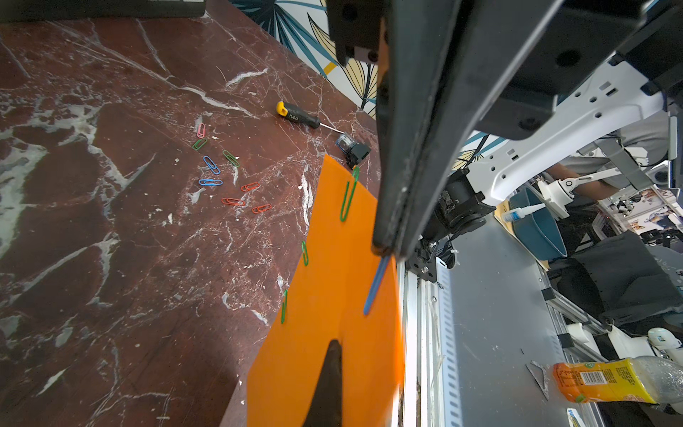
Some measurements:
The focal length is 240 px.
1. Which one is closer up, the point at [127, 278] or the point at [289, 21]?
the point at [127, 278]
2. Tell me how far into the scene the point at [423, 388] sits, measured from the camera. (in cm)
about 33.2 centimetres
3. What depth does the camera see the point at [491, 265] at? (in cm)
about 60.2 centimetres
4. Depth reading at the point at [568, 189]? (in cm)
about 111.1 centimetres
